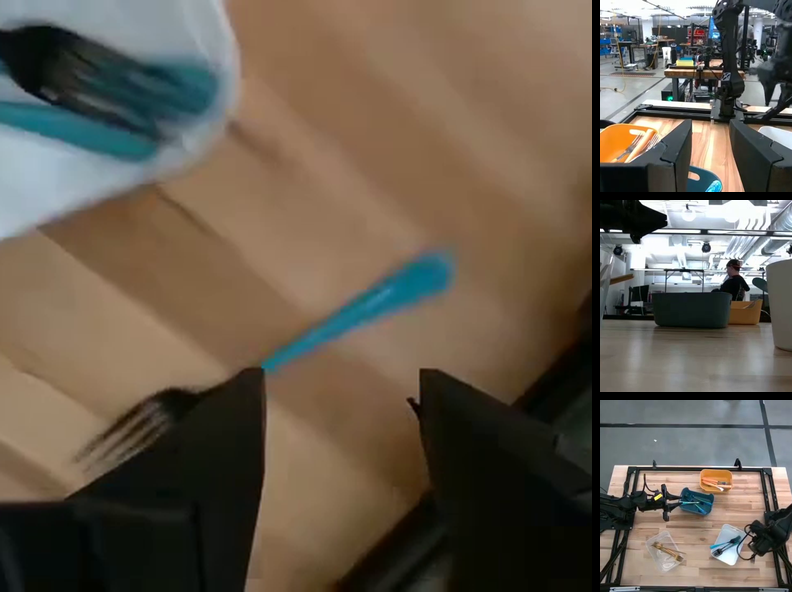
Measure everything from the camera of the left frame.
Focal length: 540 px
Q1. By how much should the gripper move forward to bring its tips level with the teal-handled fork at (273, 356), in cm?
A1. 11.6

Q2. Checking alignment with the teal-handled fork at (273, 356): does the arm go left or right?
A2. left

